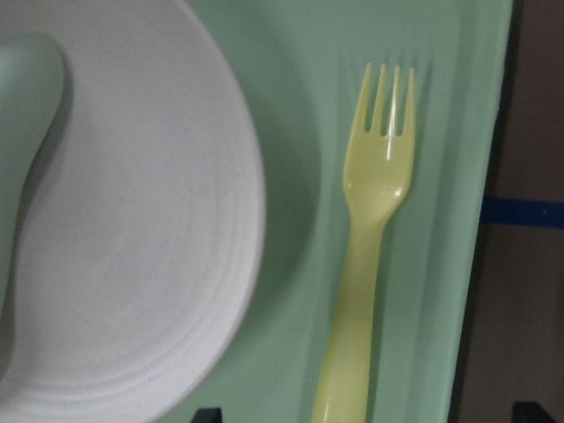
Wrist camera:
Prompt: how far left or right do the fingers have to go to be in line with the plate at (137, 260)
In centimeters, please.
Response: left: 9.2

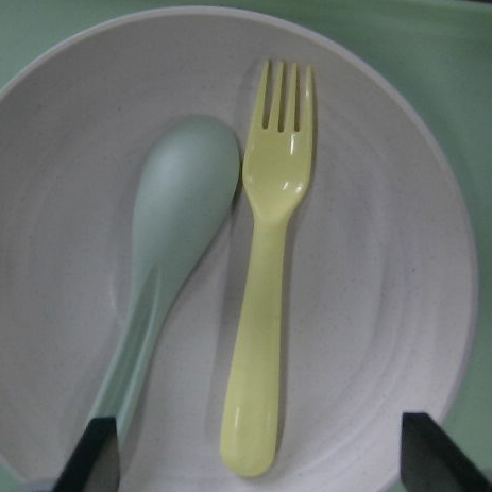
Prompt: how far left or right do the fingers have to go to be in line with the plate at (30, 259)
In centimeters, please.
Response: left: 8.9

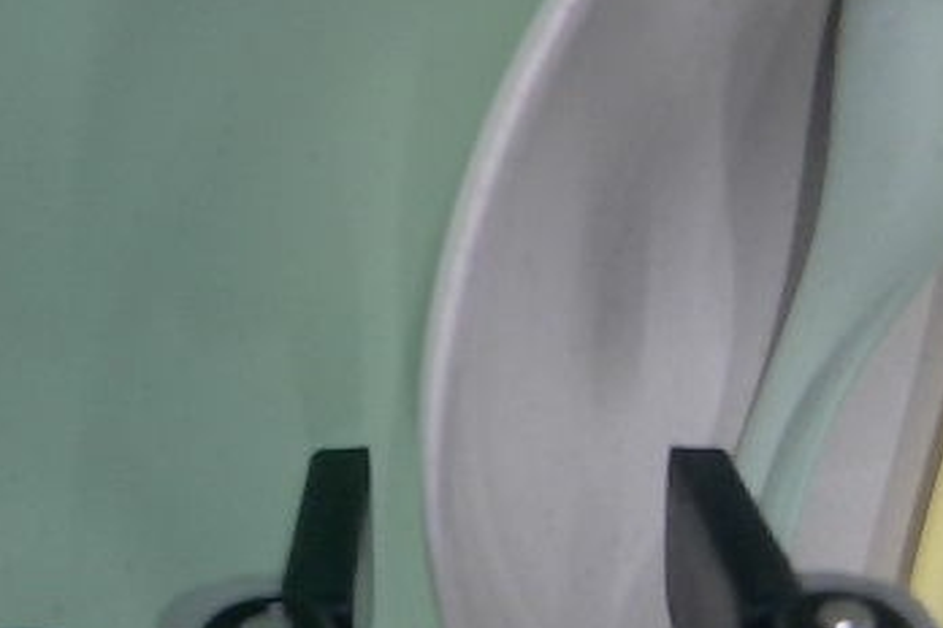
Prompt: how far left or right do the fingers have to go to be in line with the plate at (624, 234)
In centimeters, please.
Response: right: 1.5

